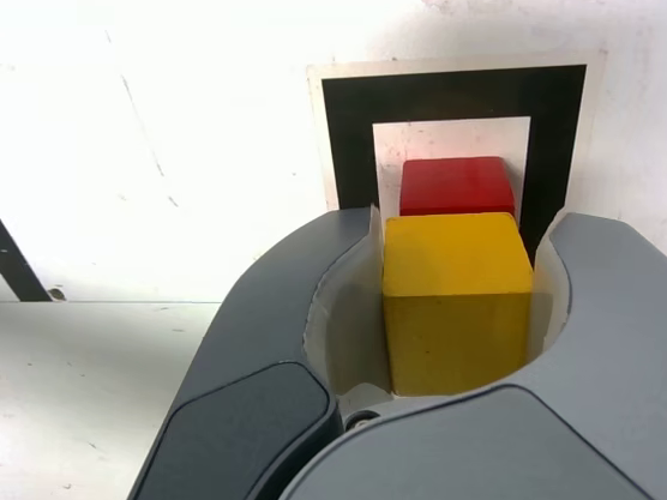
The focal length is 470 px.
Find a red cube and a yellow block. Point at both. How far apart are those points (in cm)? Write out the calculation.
Red cube: pixel (454, 184), depth: about 17.6 cm
Yellow block: pixel (457, 270), depth: about 12.3 cm
Difference across the image: about 3.2 cm
Depth difference = 17.6 - 12.3 = 5.3 cm
Distance = sqrt(difference across the image^2 + depth difference^2) = sqrt(3.2^2 + 5.3^2) = 6.2 cm
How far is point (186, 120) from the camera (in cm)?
19.2
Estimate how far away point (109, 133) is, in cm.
19.8
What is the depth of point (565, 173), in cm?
19.2
